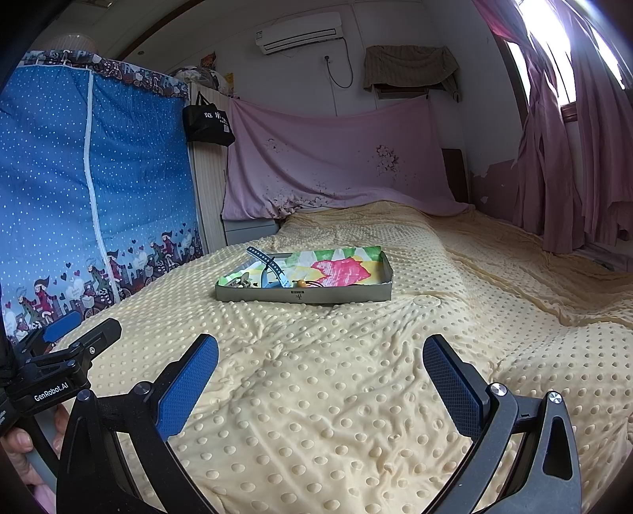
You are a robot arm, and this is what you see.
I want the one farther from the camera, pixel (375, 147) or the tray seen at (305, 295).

pixel (375, 147)

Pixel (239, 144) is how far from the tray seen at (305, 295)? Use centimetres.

around 179.4 cm

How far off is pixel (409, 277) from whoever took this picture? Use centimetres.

around 49.9 cm

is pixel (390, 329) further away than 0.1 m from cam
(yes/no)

yes

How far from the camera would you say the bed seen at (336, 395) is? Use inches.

around 8.9 in

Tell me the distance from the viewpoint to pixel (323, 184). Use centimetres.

around 168.6 cm

